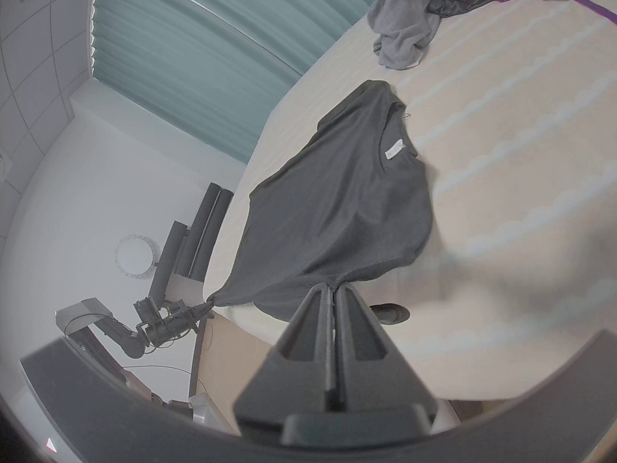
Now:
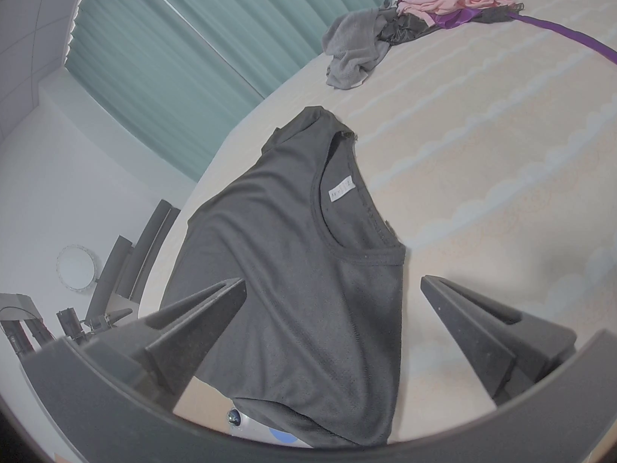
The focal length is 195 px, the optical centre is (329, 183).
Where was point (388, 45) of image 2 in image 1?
[438, 18]
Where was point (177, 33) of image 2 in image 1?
[204, 23]
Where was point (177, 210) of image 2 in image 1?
[228, 192]
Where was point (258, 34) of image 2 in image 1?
[287, 11]
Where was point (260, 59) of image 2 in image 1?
[293, 36]
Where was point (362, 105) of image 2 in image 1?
[425, 91]
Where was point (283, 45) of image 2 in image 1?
[314, 18]
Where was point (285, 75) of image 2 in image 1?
[321, 49]
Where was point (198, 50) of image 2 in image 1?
[227, 36]
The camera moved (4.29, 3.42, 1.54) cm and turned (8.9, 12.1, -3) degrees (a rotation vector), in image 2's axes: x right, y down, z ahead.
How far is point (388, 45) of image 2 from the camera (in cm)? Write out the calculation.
Match in image 1: (438, 18)
Lens distortion: too large to triangulate
Depth by eye ≈ 40.8 cm
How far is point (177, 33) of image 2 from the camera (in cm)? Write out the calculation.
Match in image 1: (204, 23)
Lens distortion: too large to triangulate
Depth by eye ≈ 112.2 cm
